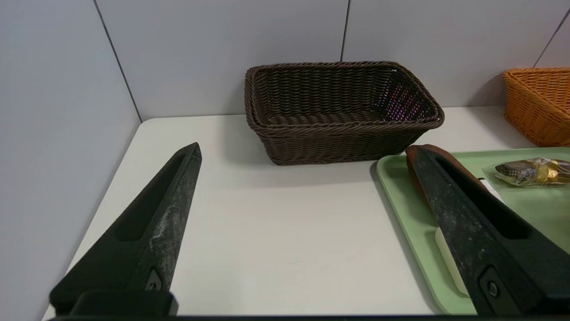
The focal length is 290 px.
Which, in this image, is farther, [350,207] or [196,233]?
[350,207]

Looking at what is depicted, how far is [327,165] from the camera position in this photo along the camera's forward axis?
1.600ft

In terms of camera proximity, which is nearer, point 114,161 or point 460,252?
point 460,252

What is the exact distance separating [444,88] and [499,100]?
5.75 inches

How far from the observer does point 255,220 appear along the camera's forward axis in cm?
40.3

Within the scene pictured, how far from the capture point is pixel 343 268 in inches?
13.77

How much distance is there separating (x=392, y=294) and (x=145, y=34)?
0.54 metres

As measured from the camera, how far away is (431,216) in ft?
1.32

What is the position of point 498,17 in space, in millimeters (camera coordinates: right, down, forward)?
(384, -260, 509)

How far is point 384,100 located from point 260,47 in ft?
0.86

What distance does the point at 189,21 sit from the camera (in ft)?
1.56

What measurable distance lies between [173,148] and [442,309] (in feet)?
1.54

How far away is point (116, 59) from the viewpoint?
49.9 centimetres

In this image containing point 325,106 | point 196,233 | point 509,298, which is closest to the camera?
point 509,298

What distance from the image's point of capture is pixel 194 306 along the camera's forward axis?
0.32 meters

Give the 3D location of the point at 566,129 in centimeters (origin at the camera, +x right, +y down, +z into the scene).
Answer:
(46.8, -5.4, 47.3)

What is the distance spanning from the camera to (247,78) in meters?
0.50

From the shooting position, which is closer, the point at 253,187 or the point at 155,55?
the point at 253,187

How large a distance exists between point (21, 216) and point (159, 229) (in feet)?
1.05

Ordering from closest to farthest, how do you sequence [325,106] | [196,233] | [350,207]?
1. [196,233]
2. [350,207]
3. [325,106]

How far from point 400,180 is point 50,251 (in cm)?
47.8

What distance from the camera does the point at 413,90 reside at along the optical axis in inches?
19.43

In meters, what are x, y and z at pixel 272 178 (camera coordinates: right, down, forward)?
(-0.019, 0.026, 0.464)
